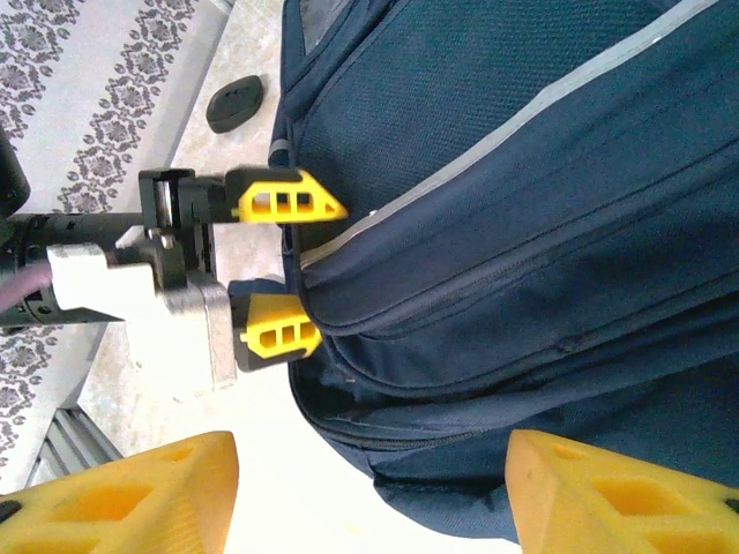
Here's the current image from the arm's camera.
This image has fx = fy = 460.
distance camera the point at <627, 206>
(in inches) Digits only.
5.6
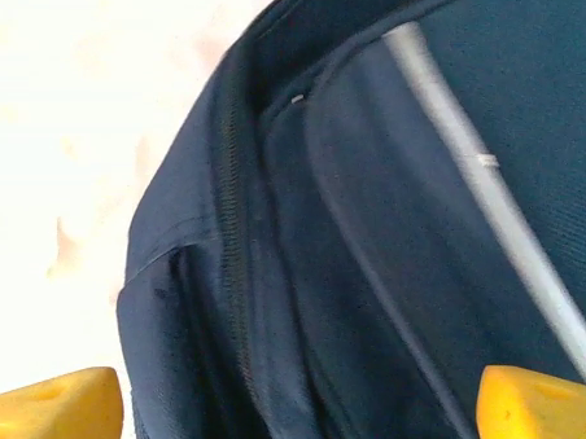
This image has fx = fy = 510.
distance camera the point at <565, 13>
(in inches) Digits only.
7.5
